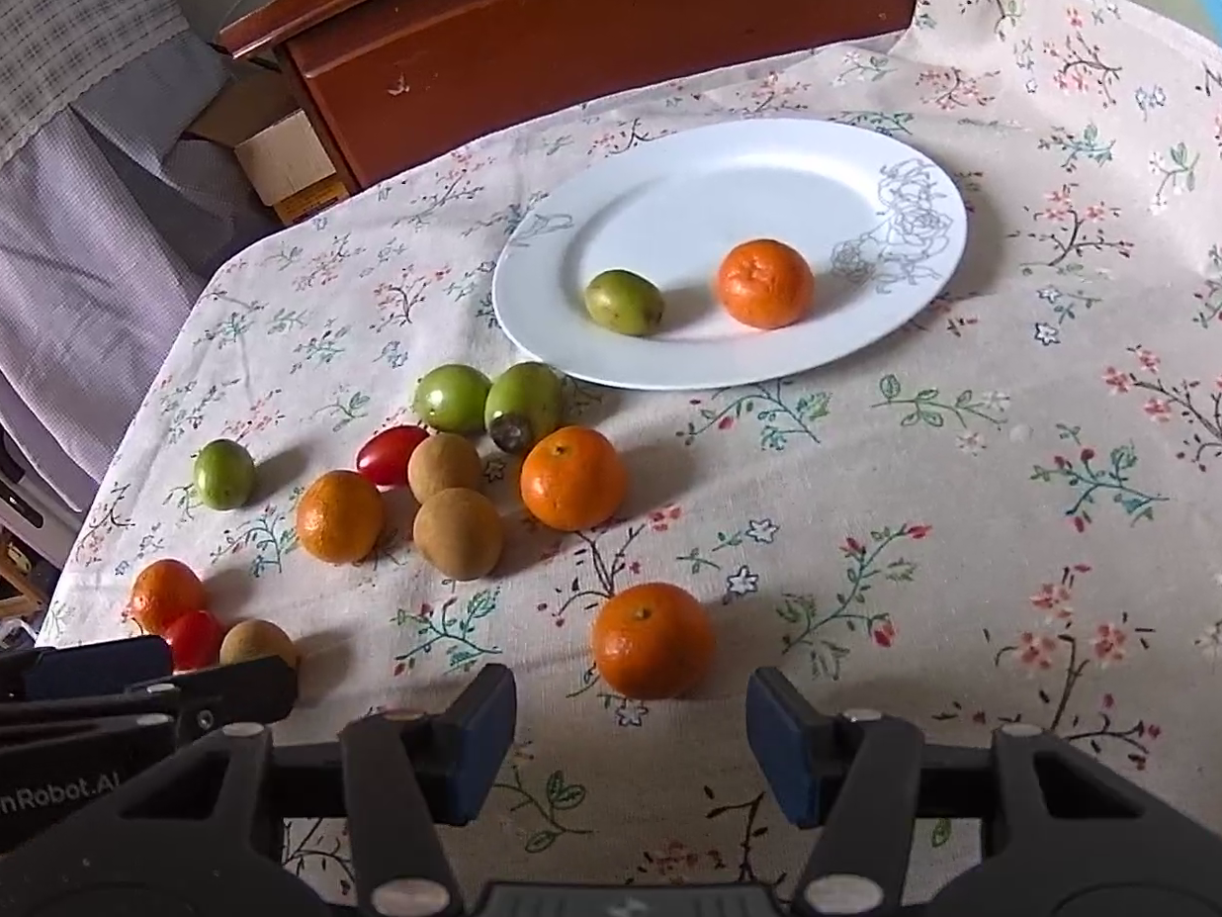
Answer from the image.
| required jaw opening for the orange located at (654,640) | 1 inch |
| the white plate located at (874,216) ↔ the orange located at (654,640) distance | 9 inches |
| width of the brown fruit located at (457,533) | 1 inch |
